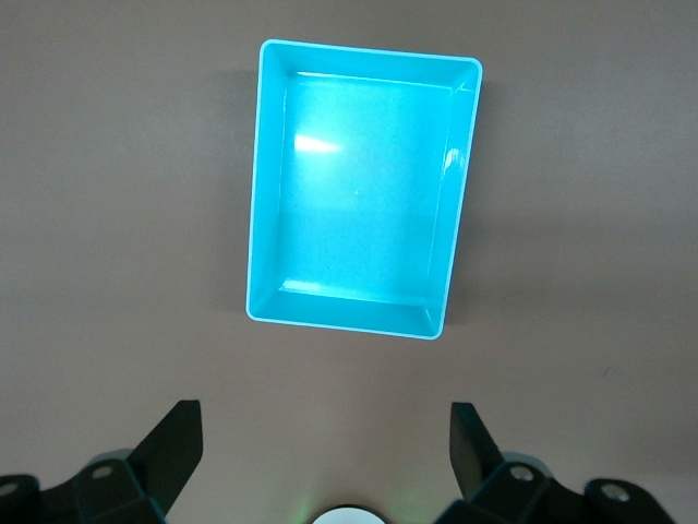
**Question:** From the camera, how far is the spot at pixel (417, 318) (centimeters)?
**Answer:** 56.6 cm

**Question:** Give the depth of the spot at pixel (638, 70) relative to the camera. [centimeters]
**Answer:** 53.6 cm

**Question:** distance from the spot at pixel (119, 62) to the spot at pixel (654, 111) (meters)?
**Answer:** 0.706 m

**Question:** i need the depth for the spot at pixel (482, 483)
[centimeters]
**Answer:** 11.3 cm

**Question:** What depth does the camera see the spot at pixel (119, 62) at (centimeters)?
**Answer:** 55.5 cm

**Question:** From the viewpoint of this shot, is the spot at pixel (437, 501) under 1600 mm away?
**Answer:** yes

